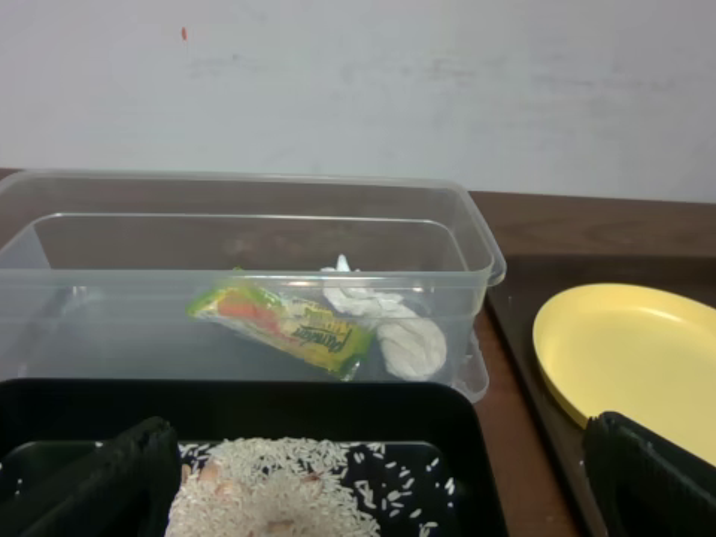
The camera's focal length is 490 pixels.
the spot at pixel (445, 399) range from camera (inches) = 10.5
est. distance the spot at pixel (445, 399) to the spot at pixel (500, 479) (inches) = 2.1
est. distance the spot at pixel (648, 214) to the spot at pixel (173, 366) (inches) = 21.8
true distance the spot at pixel (100, 421) to the spot at pixel (300, 433) (inches) = 4.4
farthest of the spot at pixel (648, 214) and the spot at pixel (500, 479) = spot at pixel (648, 214)
the spot at pixel (100, 421) distance to camera (inches) = 10.8
